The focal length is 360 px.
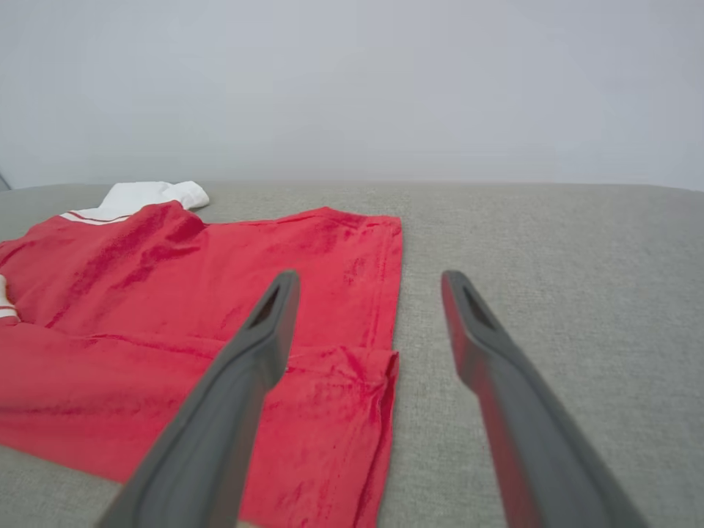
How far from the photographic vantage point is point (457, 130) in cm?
53.1

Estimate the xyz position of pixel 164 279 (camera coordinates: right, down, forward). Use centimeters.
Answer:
(-15.5, 1.2, 30.2)

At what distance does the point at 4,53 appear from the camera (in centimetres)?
61.0

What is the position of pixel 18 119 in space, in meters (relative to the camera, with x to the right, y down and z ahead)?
(-0.657, -0.286, 0.697)

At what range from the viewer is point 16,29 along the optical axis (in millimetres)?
578

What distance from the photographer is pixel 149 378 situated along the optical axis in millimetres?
219

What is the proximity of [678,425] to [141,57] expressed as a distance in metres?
0.76

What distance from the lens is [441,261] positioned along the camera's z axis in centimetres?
28.8

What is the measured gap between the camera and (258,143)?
613 mm

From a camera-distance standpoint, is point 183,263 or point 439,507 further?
point 183,263

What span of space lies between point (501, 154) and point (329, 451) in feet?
1.65

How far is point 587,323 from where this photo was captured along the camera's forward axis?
22.7cm

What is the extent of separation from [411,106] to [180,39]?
361 mm

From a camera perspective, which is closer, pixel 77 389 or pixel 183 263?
pixel 77 389

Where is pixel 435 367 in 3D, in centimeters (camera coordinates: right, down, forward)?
(5.0, 6.2, 21.4)

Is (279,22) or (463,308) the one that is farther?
(279,22)

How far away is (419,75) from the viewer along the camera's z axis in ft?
1.62

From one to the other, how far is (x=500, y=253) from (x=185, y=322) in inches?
9.80

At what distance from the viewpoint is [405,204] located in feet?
1.24

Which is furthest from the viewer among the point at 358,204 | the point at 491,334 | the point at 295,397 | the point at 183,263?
the point at 358,204

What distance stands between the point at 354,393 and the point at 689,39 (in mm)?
576

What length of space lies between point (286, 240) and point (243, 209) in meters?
0.11

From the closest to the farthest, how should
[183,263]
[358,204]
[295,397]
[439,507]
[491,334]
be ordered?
[491,334]
[439,507]
[295,397]
[183,263]
[358,204]
